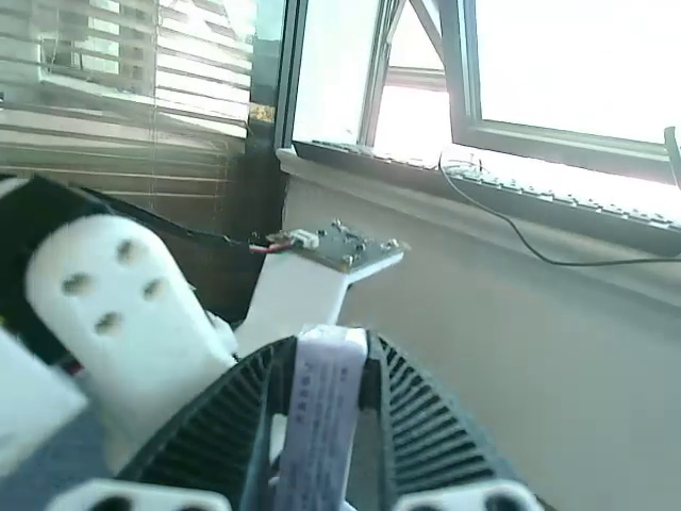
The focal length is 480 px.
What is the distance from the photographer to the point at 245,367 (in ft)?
0.362

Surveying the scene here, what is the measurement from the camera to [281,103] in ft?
2.278

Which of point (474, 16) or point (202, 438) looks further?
point (474, 16)

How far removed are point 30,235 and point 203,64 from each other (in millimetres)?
615

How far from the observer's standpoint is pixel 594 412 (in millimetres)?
429

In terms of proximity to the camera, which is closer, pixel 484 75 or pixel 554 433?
pixel 554 433

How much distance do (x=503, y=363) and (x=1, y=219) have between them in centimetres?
47.0

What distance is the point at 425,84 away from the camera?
1158 millimetres

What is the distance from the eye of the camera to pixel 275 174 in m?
0.737

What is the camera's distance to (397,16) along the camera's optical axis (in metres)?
0.793

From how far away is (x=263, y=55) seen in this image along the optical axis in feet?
2.219

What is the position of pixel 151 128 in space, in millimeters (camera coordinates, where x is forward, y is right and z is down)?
(615, -257, -163)

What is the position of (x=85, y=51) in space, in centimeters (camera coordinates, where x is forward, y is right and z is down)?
(55.0, -30.6, -23.4)

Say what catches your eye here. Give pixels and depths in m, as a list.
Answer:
- pale strip (319, 427): 0.114 m

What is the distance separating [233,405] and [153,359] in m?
0.023

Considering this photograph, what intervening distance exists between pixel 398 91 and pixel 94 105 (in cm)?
77.6

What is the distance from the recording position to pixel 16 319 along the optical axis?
0.092 meters

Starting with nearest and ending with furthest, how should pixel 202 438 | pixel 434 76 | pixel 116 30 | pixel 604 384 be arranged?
pixel 202 438
pixel 604 384
pixel 116 30
pixel 434 76
